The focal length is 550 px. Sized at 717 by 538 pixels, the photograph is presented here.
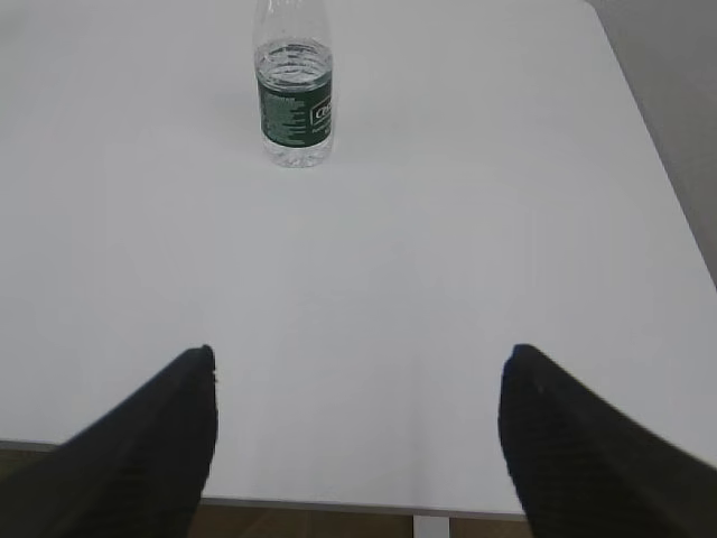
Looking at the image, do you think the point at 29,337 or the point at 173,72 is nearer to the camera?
the point at 29,337

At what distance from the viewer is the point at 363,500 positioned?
0.308 metres

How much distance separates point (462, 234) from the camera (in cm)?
43.7

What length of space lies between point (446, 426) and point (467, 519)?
0.051 metres

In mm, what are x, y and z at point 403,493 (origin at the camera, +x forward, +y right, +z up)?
(312, 24, -138)

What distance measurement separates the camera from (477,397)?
1.147 feet

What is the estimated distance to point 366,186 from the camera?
0.466 m

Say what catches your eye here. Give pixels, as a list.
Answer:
- water bottle (295, 95)

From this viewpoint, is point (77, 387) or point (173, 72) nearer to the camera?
point (77, 387)

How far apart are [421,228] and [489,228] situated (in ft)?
0.179

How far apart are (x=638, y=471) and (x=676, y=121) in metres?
0.856

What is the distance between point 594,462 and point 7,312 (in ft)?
1.294

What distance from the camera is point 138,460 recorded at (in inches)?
3.10

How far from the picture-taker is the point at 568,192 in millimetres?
473

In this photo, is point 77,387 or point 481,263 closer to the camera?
point 77,387

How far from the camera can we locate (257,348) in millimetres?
363

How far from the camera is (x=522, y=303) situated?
398mm

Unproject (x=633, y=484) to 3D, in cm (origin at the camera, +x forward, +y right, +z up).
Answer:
(7.0, 3.4, -3.0)
